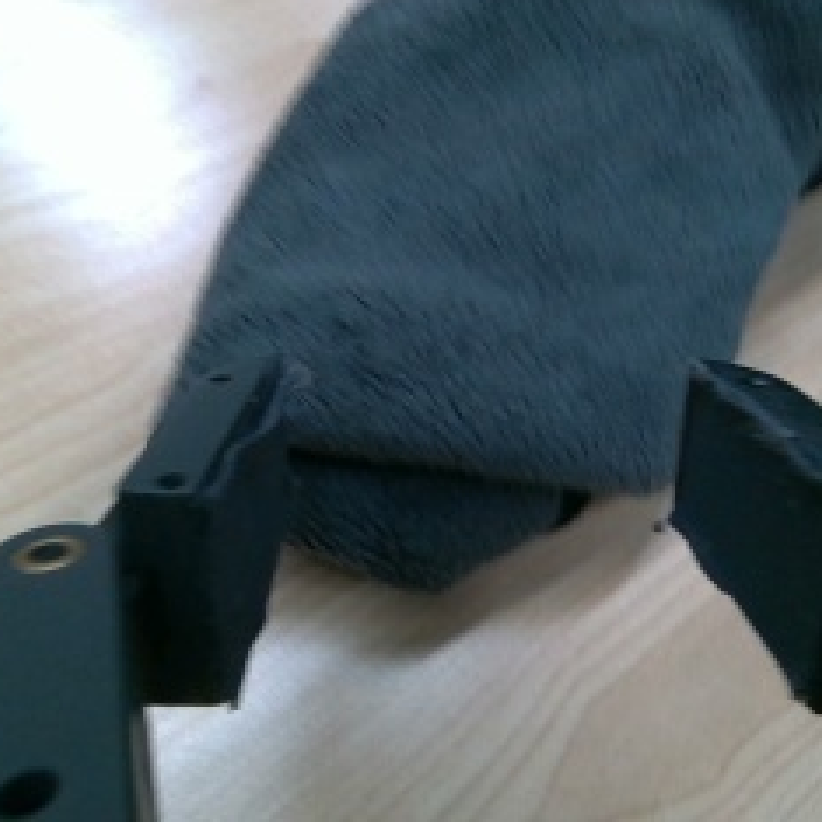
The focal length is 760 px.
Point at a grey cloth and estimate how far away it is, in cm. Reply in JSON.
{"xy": [550, 148], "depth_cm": 16.1}
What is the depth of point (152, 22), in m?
0.266
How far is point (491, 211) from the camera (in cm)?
15.4
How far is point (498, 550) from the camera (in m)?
0.147
